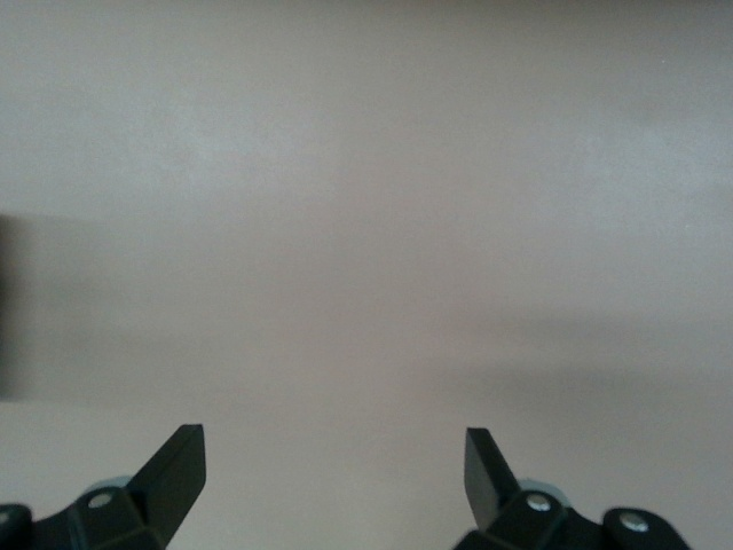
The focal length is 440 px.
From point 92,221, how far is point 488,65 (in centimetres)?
52.3

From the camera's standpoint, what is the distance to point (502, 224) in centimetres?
53.7

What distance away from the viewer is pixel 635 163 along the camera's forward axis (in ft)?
1.707

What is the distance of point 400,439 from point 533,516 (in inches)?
19.84

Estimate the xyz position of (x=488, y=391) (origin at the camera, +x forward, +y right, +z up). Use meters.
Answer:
(0.565, 0.152, -0.146)

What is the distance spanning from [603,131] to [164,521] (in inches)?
22.40

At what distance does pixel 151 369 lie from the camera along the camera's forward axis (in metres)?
0.581

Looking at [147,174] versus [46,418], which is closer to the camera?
[147,174]

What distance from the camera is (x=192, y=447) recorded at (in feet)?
0.459

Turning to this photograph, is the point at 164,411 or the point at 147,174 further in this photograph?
the point at 164,411

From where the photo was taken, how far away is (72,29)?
52.8cm

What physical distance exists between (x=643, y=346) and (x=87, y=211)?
2.358 ft

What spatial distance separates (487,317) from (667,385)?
0.244 meters

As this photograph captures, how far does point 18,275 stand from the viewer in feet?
1.876

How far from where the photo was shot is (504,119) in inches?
20.50

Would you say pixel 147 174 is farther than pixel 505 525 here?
Yes

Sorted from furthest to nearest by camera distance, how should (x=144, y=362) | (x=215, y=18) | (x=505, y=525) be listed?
(x=144, y=362), (x=215, y=18), (x=505, y=525)

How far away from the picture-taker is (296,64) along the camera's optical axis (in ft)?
1.714

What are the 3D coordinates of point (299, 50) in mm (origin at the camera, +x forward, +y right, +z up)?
(520, -83, 267)

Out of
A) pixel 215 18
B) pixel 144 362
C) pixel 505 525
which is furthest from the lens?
pixel 144 362

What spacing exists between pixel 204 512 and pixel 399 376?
0.332m

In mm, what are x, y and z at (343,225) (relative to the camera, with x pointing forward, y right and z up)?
(545, -32, 63)

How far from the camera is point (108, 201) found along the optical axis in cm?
55.4
